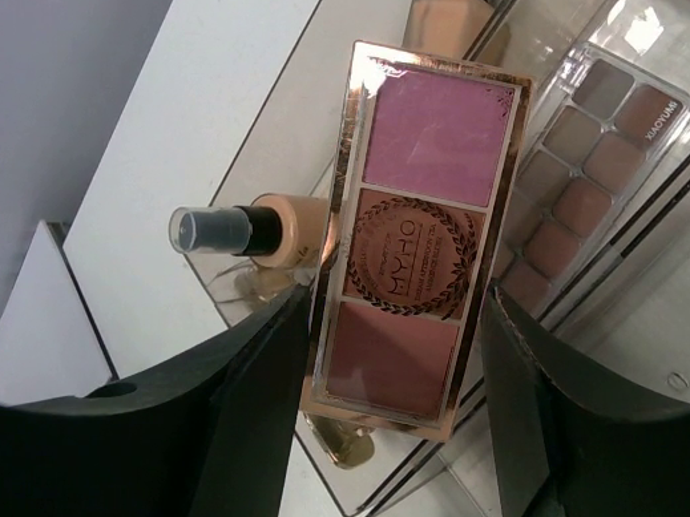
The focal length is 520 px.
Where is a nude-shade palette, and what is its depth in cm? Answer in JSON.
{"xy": [585, 180], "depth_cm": 21.2}
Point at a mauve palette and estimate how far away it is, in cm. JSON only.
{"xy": [419, 233], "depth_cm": 13.4}
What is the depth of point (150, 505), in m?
0.061
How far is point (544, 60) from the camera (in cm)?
22.0
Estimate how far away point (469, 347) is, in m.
0.138
